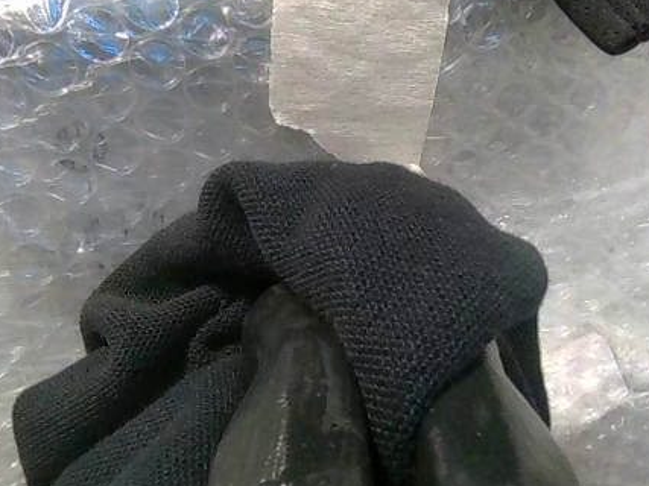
Input: How far off is the black knit garment at (319,266) from whoever took this picture?
Output: From the viewpoint of this photo, the black knit garment at (319,266) is 0.074 meters away.
Input: How far off is pixel (75,100) from whoever took this picture?
Output: From the viewpoint of this photo, pixel (75,100) is 0.106 meters away.
Input: How far off is pixel (605,76) from whoever took this picture?
Output: From the viewpoint of this photo, pixel (605,76) is 0.141 meters away.
Input: How far off is pixel (221,470) from whoever took this picture?
Output: From the viewpoint of this photo, pixel (221,470) is 0.063 meters away.
Input: How far off is pixel (114,44) from whoever took this picture?
Output: From the viewpoint of this photo, pixel (114,44) is 0.107 meters away.
Input: How far off is pixel (613,258) from whoever took this picture?
Output: From the viewpoint of this photo, pixel (613,258) is 0.162 meters away.
Input: Distance of pixel (161,59) from the lens?
Output: Pixel (161,59) sits 0.109 meters from the camera.
